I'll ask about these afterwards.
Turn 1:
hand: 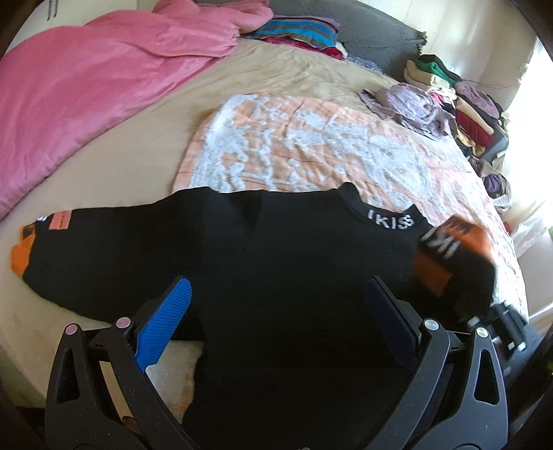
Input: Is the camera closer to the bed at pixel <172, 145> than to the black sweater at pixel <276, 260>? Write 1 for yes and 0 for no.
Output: 0
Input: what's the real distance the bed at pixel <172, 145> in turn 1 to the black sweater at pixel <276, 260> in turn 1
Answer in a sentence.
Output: The bed at pixel <172, 145> in turn 1 and the black sweater at pixel <276, 260> in turn 1 sit about 9.7 inches from each other.
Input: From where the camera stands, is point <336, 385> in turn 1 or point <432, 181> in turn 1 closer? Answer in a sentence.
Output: Of point <336, 385> in turn 1 and point <432, 181> in turn 1, the one in front from the camera's view is point <336, 385> in turn 1.
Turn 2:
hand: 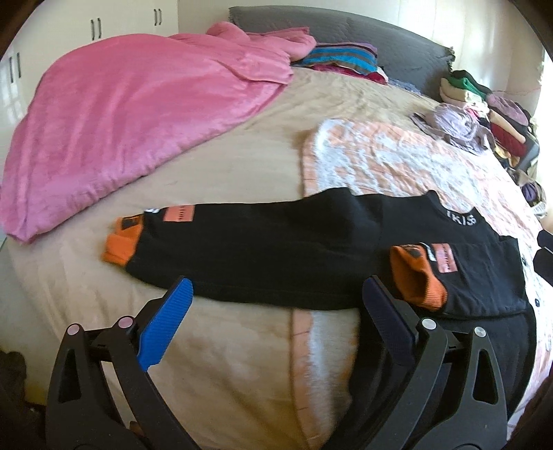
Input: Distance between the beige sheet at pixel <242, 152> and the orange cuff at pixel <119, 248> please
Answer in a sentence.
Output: The real-world distance between the beige sheet at pixel <242, 152> and the orange cuff at pixel <119, 248> is approximately 10.9 inches.
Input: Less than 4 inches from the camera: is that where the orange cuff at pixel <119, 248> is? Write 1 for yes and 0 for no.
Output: 0
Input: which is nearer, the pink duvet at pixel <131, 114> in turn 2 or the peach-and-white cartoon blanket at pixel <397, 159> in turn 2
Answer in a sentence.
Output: Of the peach-and-white cartoon blanket at pixel <397, 159> in turn 2 and the pink duvet at pixel <131, 114> in turn 2, the one nearer the lens is the pink duvet.
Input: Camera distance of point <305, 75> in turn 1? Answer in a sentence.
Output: From the lens, point <305, 75> in turn 1 is about 25.8 inches away.
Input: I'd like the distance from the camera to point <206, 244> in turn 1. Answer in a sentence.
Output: The z-distance from the camera to point <206, 244> in turn 1 is 7.5 inches.
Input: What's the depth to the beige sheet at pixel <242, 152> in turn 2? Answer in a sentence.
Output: Measured from the camera, the beige sheet at pixel <242, 152> in turn 2 is 15.5 inches away.
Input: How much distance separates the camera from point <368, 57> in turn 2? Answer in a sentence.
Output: The camera is separated from point <368, 57> in turn 2 by 45.5 inches.
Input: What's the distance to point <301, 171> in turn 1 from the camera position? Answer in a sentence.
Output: The distance between the camera and point <301, 171> in turn 1 comes out to 12.0 inches.
